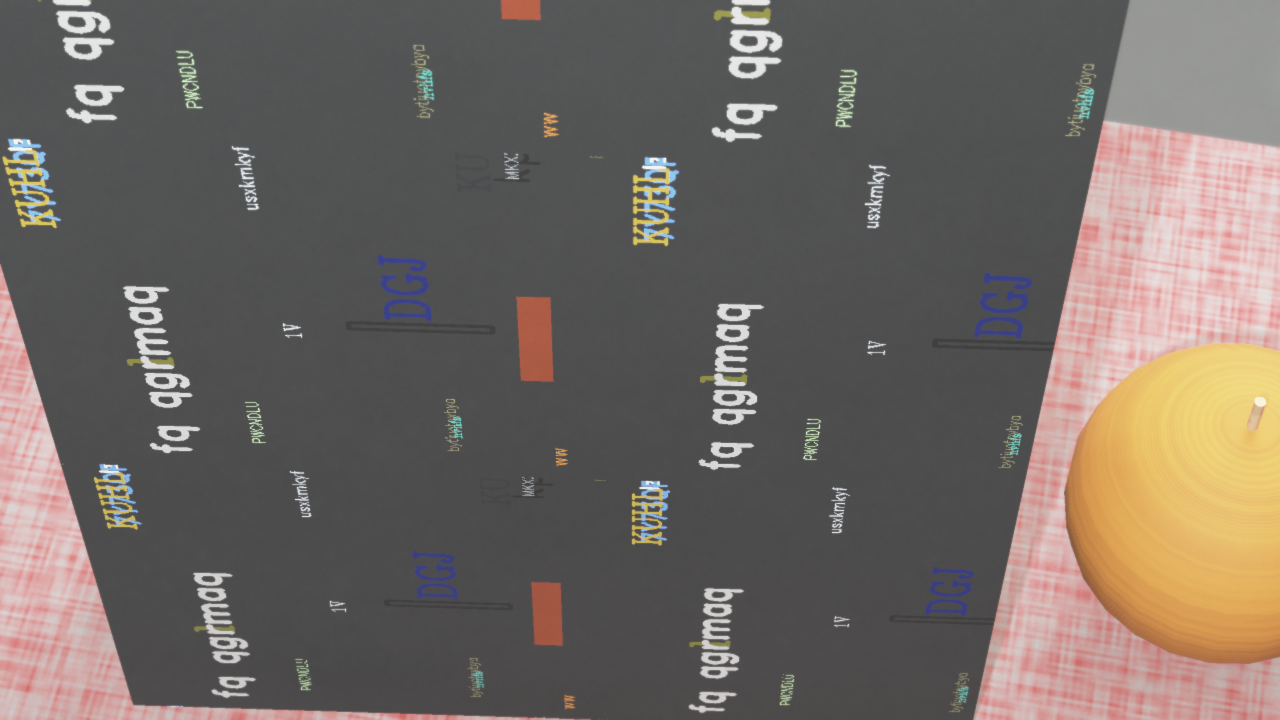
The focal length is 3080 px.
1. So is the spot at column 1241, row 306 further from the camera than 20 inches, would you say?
yes
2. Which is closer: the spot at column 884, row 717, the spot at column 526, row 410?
the spot at column 526, row 410
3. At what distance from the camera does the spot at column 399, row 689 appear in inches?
27.9 inches
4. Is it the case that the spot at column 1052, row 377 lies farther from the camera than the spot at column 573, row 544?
yes
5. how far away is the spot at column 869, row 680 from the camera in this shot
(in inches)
27.4 inches
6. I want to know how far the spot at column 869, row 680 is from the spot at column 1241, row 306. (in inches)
6.2 inches
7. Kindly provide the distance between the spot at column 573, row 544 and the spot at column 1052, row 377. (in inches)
6.8 inches
